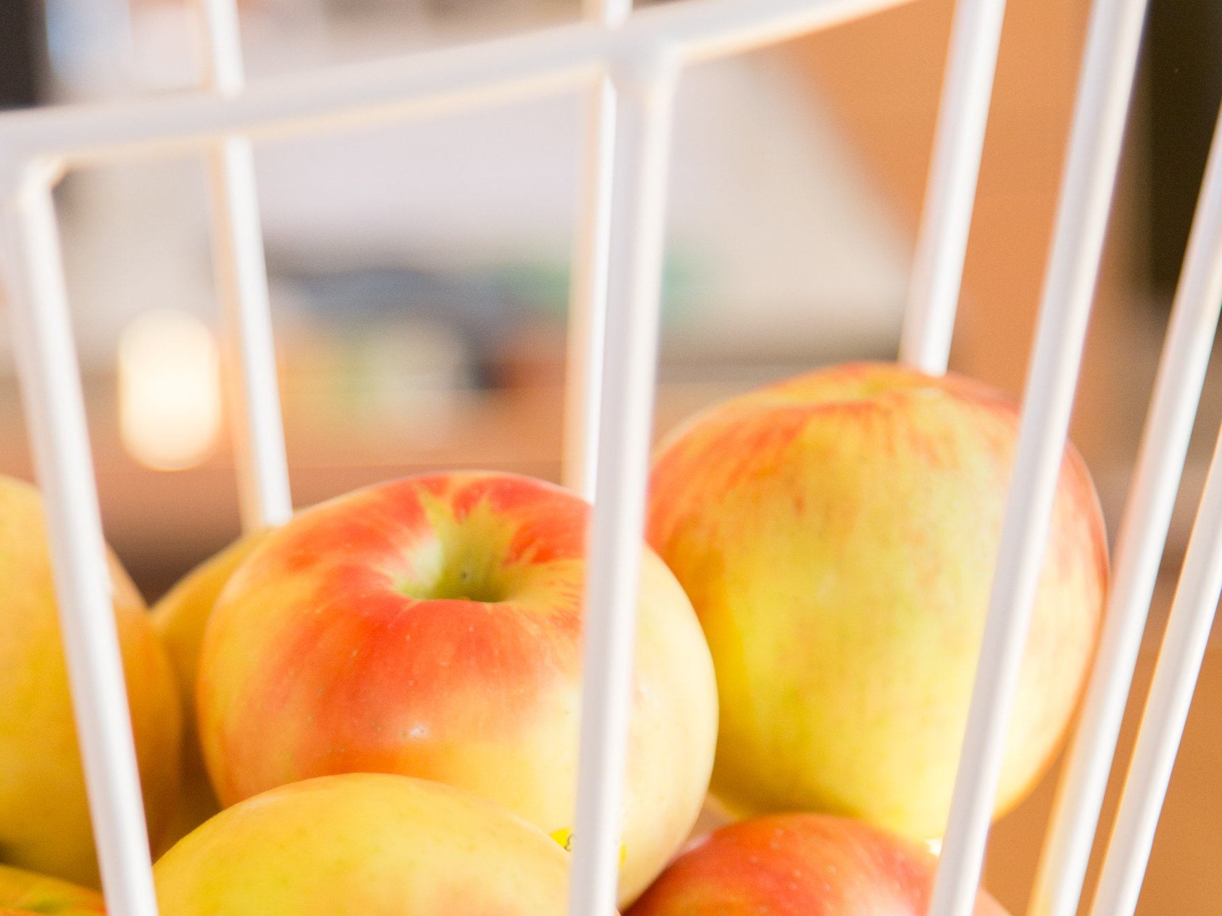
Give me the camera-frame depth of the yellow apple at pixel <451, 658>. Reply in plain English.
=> 31.7 cm.
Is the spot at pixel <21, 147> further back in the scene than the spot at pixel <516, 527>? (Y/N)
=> N
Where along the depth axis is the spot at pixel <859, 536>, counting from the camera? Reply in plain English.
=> Estimated at 34.4 cm.
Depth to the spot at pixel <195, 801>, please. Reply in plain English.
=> Its depth is about 36.8 cm.
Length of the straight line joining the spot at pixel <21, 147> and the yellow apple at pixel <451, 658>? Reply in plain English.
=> ~11.3 cm
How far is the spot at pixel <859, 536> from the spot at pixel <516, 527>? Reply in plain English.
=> Approximately 5.5 cm.
